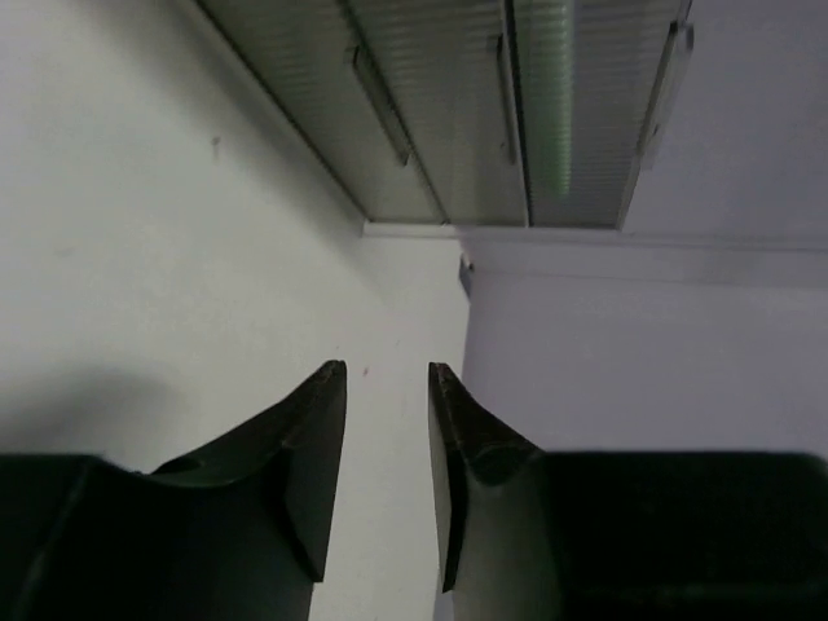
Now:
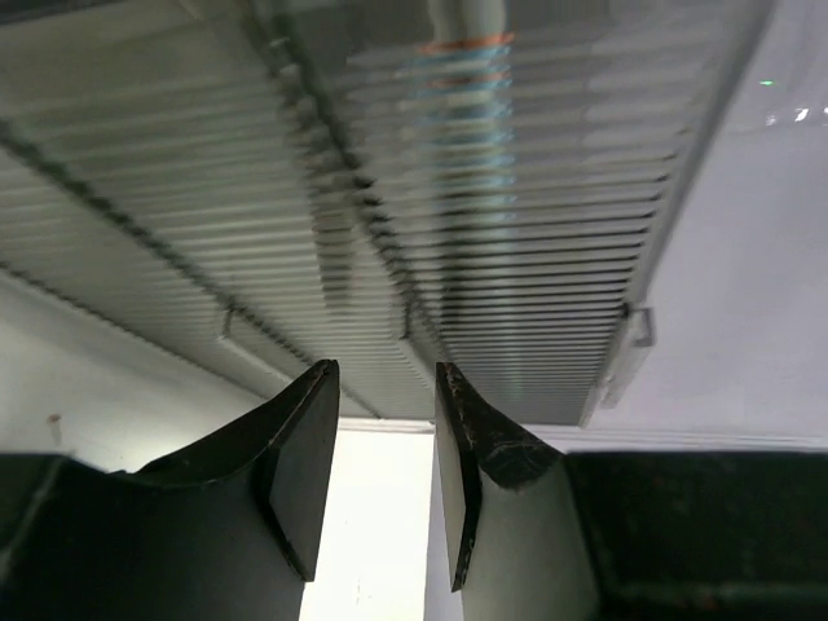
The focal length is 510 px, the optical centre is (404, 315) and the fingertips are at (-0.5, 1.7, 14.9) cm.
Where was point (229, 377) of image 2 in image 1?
[333, 168]
